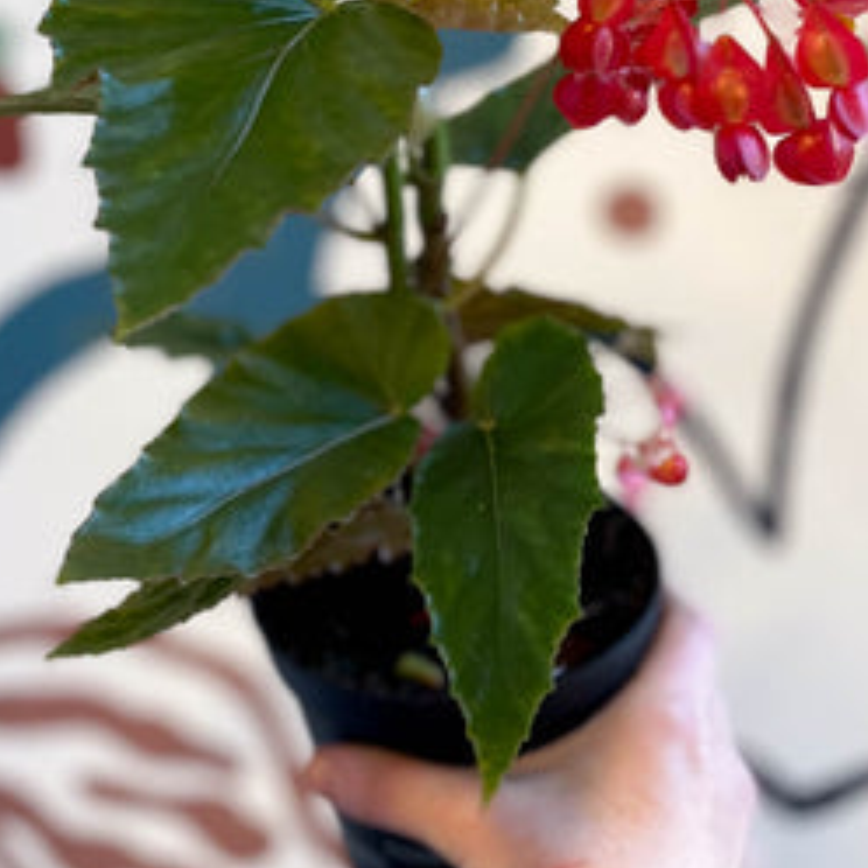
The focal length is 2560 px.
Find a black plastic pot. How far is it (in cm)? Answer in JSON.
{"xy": [425, 719], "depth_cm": 70.1}
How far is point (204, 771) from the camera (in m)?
1.048
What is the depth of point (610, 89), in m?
0.579
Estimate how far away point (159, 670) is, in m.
1.038
